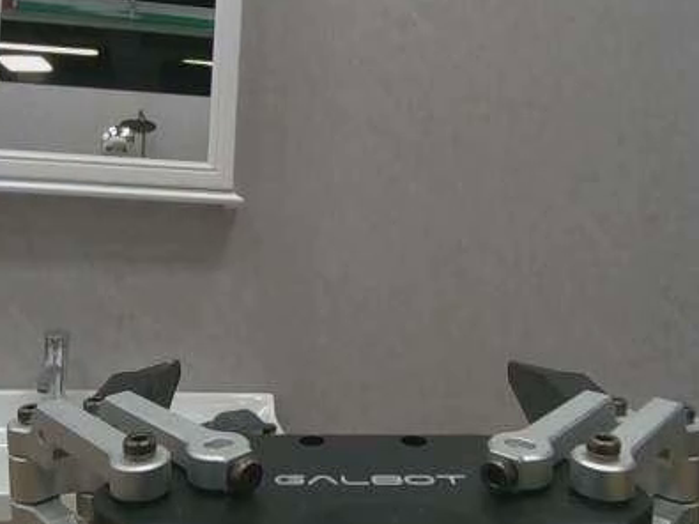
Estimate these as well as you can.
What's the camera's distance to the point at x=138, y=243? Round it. about 1.30 m
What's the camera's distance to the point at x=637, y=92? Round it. about 1.53 m
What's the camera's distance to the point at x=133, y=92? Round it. about 1.22 m
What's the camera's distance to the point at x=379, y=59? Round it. about 1.40 m
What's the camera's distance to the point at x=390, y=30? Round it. about 1.41 m
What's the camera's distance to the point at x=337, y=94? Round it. about 1.38 m
